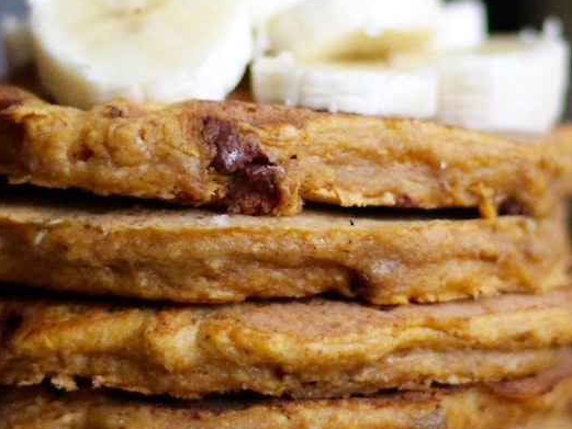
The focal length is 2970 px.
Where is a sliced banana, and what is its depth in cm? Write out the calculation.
Pixel: (136, 26)
Edges: (30, 26), (250, 30)
Size in pixels = √((250 − 30)² + (30 − 26)²) = 220 px
True size ≈ 3.3 cm
Distance from the camera = focal length × true size ÷ size in pixels = 2970 × 3.3 ÷ 220 = 44.5 cm
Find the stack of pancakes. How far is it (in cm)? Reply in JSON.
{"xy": [226, 385], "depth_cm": 42.0}
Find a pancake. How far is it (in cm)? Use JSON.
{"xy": [217, 342], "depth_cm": 41.7}
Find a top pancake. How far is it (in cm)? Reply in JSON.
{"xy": [233, 153], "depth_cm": 42.2}
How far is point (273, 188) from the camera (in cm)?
42.3
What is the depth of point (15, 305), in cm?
42.9
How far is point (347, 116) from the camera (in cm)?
43.3
